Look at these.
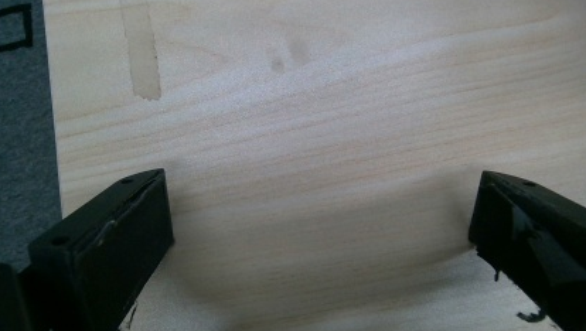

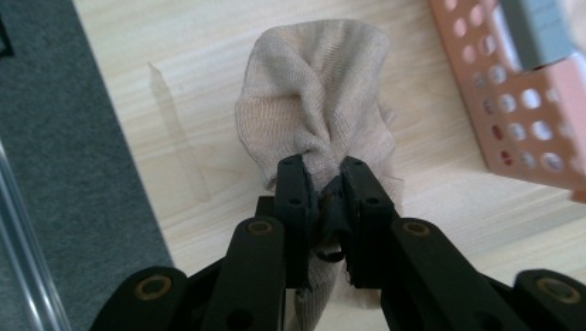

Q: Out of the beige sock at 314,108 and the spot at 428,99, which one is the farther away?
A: The spot at 428,99.
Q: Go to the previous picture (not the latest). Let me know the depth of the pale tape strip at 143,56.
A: 10.5 cm.
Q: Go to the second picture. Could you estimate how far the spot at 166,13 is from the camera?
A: 18.4 cm.
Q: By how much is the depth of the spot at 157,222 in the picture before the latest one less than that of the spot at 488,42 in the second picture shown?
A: 6.5 cm.
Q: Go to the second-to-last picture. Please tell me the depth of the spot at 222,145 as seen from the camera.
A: 10.1 cm.
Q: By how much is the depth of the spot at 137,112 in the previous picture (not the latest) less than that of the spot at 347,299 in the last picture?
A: 9.4 cm.
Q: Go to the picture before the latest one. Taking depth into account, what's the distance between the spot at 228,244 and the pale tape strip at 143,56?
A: 7.0 cm.
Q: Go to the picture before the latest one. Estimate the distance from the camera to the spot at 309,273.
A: 9.5 cm.
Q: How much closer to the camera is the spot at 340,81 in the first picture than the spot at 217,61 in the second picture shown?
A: 8.3 cm.
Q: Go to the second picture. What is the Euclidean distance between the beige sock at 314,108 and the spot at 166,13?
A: 14.0 cm.
